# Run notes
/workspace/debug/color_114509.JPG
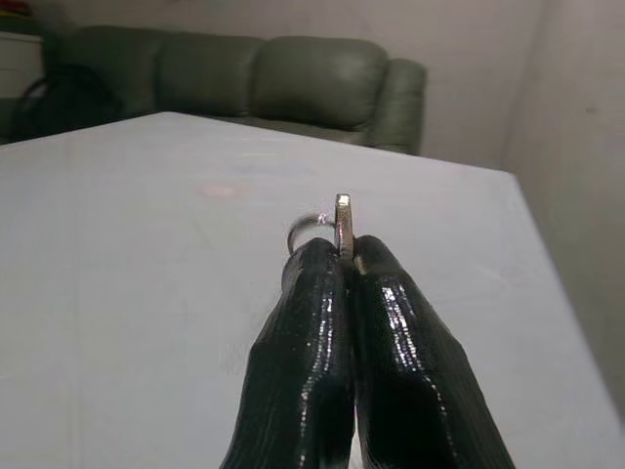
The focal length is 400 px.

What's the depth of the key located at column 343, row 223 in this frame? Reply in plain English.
The camera sees the key located at column 343, row 223 at a depth of 0.104 m.
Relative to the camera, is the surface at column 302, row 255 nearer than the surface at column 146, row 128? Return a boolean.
true
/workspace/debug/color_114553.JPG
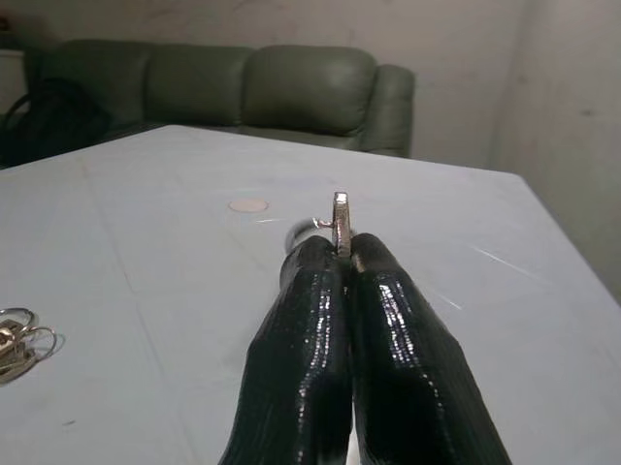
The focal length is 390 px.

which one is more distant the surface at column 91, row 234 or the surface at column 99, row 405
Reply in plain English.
In this photo, of the surface at column 91, row 234 and the surface at column 99, row 405, the more distant one is the surface at column 91, row 234.
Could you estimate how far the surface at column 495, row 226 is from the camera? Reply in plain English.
The scene depth at the surface at column 495, row 226 is 0.491 m.
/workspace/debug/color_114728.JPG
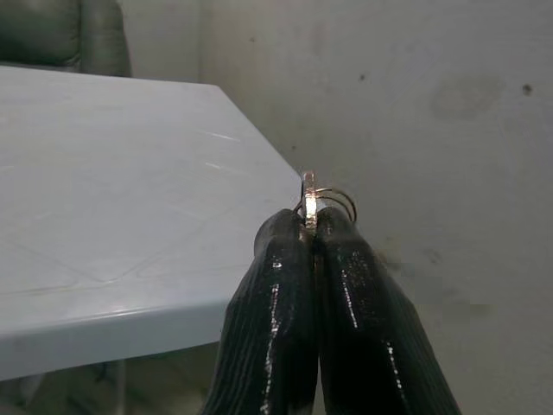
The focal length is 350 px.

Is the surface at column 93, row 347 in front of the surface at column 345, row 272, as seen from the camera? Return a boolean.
false
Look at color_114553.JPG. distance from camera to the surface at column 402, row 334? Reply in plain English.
The camera sees the surface at column 402, row 334 at a depth of 0.063 m.
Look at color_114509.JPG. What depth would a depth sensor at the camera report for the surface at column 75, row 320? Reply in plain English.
The range from the camera to the surface at column 75, row 320 is 0.260 m.
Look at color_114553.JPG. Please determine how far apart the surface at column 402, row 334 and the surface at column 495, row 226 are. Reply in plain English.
The distance separating the surface at column 402, row 334 and the surface at column 495, row 226 is roughly 0.481 m.
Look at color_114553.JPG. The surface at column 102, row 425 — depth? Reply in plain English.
The surface at column 102, row 425 has a depth from the camera of 0.201 m.
